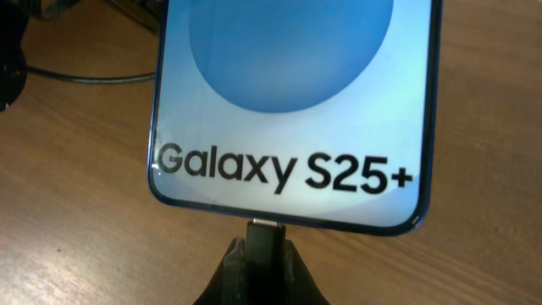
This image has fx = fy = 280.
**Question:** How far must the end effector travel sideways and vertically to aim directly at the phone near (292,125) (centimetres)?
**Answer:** Right: 0.7 centimeters / up: 4.7 centimeters.

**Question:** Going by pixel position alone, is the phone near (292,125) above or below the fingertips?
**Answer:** Above.

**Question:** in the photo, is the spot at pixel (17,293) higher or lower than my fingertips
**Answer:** Lower.

